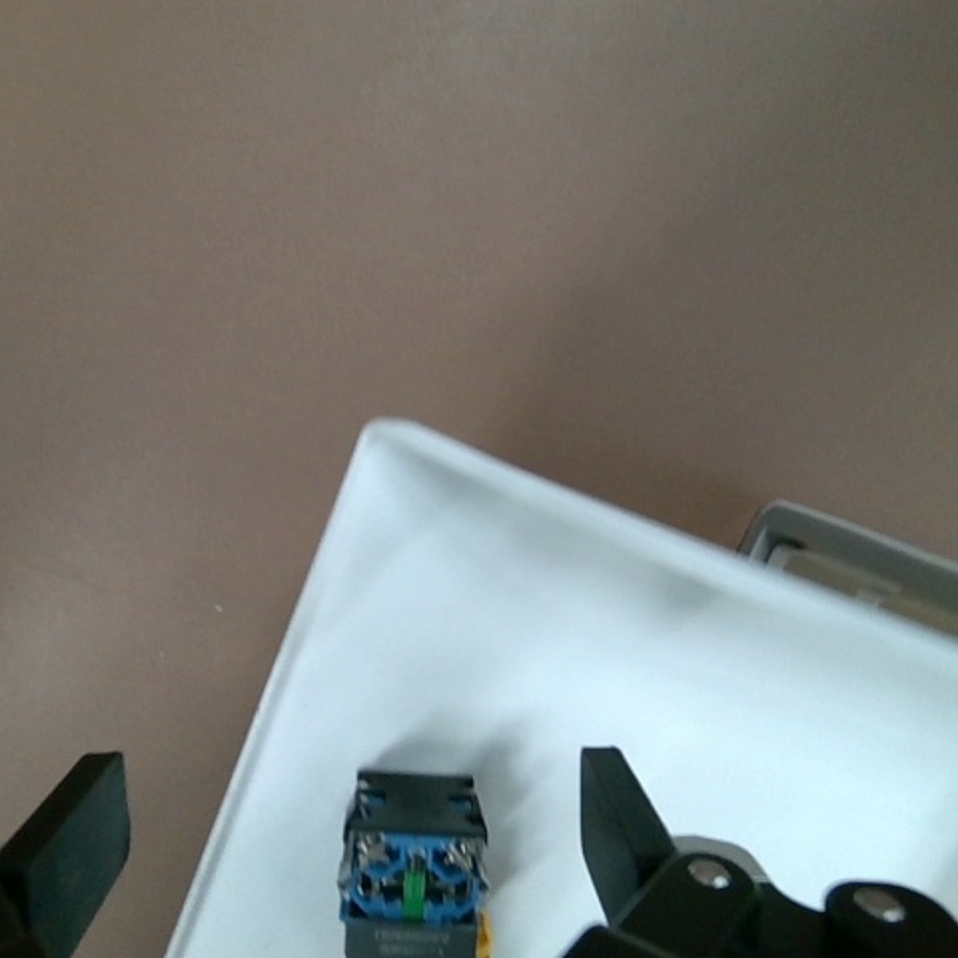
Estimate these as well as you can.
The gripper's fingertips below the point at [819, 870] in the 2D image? no
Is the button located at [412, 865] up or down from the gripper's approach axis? down
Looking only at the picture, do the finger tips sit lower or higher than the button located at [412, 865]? higher
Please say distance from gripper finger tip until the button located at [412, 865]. 0.045 metres
